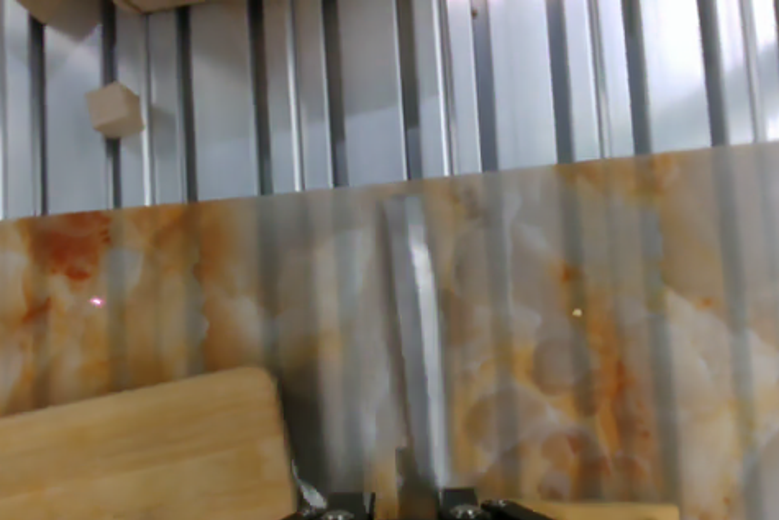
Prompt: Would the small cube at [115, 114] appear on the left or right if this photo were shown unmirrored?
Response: left

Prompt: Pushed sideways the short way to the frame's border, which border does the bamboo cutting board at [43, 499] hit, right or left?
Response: left

